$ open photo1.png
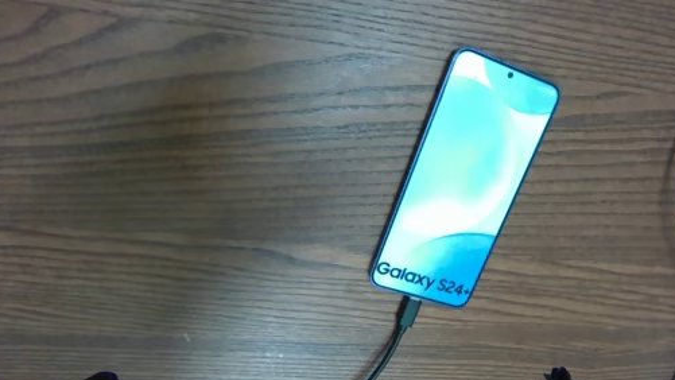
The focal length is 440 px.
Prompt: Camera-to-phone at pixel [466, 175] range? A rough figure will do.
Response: 29 cm

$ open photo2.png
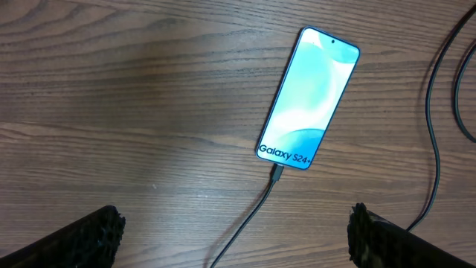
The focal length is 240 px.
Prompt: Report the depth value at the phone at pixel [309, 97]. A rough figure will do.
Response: 29 cm

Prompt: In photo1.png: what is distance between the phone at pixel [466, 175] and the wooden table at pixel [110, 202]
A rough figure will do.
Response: 23 cm

